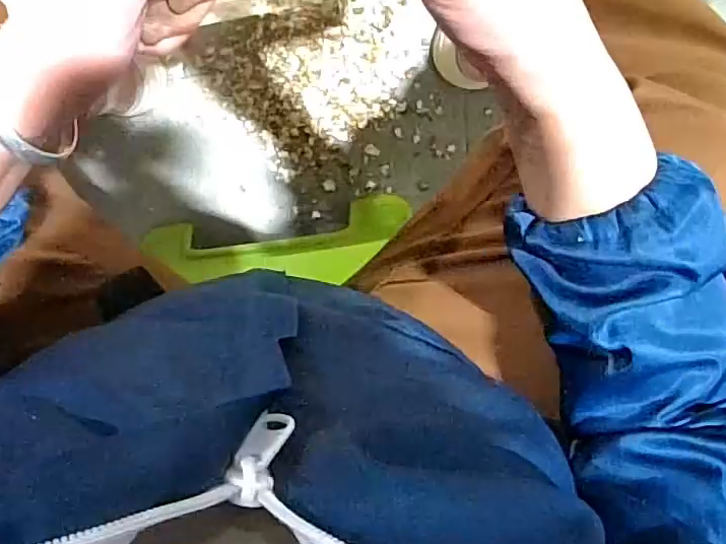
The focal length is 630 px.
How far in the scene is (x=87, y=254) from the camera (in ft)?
1.40

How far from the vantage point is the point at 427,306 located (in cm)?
41.2

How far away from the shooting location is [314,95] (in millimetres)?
755

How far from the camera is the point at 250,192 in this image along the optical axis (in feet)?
2.67

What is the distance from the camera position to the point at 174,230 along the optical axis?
0.81 metres

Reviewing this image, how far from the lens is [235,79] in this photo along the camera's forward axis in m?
0.74

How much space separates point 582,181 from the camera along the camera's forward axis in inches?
9.24

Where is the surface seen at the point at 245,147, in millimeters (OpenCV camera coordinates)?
(-150, -161, 785)

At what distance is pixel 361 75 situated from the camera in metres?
0.75

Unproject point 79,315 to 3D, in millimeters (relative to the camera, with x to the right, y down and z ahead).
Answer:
(-171, 27, 350)

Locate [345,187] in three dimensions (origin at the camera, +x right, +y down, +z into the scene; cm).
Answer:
(-2.2, -11.1, 82.1)

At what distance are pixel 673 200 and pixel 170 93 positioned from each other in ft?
2.16

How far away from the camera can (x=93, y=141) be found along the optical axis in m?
0.77
